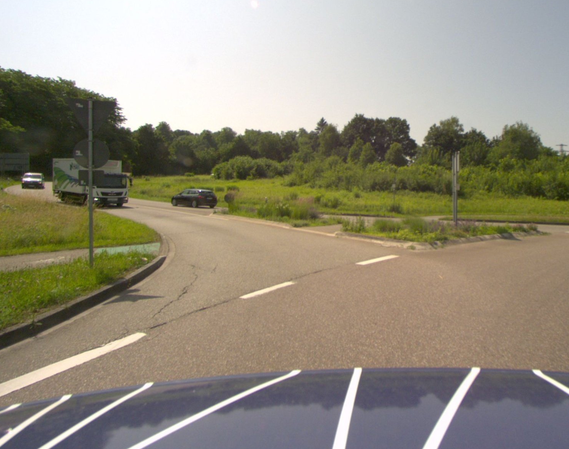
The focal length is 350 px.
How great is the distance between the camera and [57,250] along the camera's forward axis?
38.4 feet

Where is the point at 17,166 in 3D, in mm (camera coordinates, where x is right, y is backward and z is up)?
(-40237, -64141, 9455)

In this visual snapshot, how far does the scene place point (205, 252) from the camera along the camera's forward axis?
11.0 metres

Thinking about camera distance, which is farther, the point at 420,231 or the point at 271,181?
the point at 271,181

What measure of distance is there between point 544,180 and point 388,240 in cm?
2727

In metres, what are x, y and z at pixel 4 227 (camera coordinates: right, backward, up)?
(-8.30, -12.90, 0.01)

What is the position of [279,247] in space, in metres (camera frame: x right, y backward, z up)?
(-0.01, -11.14, -0.69)

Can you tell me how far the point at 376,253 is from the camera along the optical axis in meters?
9.33

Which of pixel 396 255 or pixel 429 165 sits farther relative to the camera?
pixel 429 165

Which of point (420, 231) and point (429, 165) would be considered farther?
point (429, 165)

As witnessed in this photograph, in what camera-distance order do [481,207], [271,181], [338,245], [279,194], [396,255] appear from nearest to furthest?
1. [396,255]
2. [338,245]
3. [481,207]
4. [279,194]
5. [271,181]

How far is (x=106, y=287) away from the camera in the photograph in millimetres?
6888

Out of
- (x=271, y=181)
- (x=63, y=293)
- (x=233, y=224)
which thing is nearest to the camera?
(x=63, y=293)

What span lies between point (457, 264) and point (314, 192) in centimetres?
2916

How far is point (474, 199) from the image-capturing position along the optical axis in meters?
29.0

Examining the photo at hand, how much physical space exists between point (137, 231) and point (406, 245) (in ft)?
33.4

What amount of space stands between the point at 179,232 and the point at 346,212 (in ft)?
40.4

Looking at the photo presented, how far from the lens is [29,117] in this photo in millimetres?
76588

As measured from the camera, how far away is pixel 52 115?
7903 centimetres

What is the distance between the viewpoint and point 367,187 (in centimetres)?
3631

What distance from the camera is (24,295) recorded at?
22.0 ft

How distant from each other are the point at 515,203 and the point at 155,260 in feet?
93.5

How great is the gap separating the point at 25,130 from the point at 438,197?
7286cm
